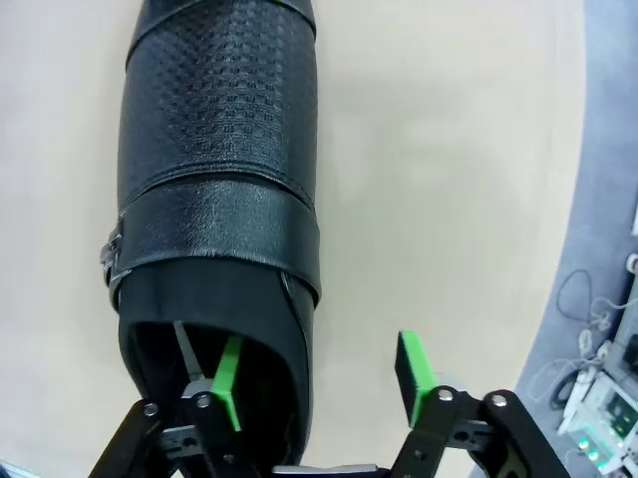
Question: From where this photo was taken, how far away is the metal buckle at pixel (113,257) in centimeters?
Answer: 10.0cm.

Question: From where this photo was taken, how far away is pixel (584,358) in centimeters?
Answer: 144.8cm.

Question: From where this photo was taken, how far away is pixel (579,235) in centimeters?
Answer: 121.3cm.

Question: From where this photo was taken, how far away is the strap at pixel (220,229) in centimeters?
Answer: 10.0cm.

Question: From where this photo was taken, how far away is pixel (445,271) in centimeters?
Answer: 20.0cm.

